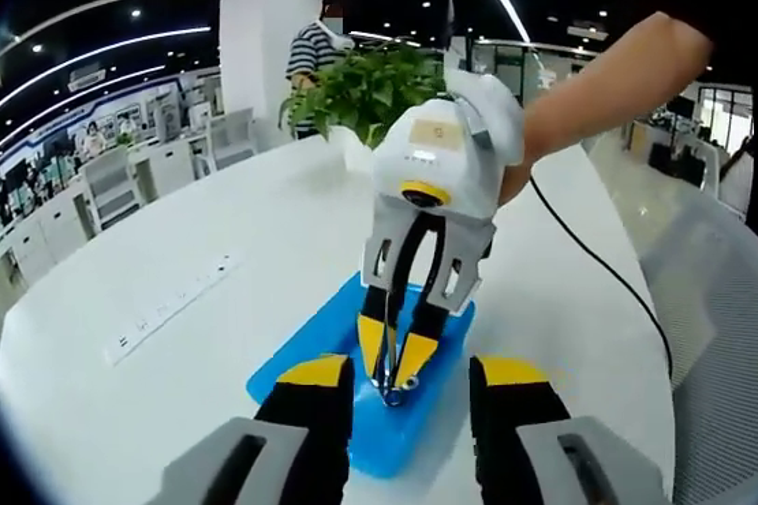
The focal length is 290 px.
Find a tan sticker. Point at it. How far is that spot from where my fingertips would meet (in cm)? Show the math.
Where the fingertips would meet: pixel (418, 362), depth ≈ 11.6 cm
Tan sticker: pixel (429, 134), depth ≈ 13.3 cm
Forward = object depth - fingertip depth = 13.3 - 11.6 = 1.7 cm
Right of the fingertips ≈ 0.6 cm
Down from the fingertips ≈ -10.3 cm
Distance = √(forward² + right² + down²) = √(1.7² + 0.6² + (-10.3)²) = 10.5 cm
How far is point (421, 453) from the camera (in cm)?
16.8
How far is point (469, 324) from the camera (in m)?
0.229
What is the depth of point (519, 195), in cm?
58.9
